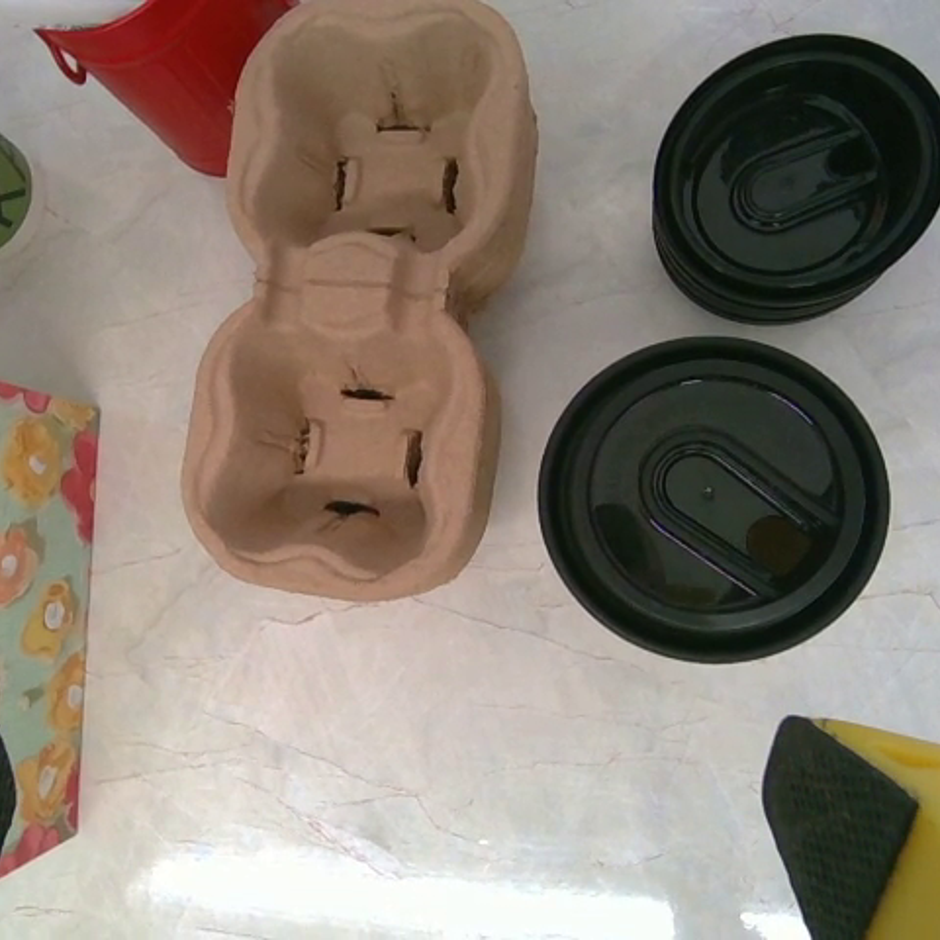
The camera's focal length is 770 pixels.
Pushed sideways the long way to the frame's border, which border does the loose black lids hit, left or right?
Answer: left
Discarding the one that sits lower in the picture, which of the loose black lids or the takeout coffee is kept?
Answer: the loose black lids
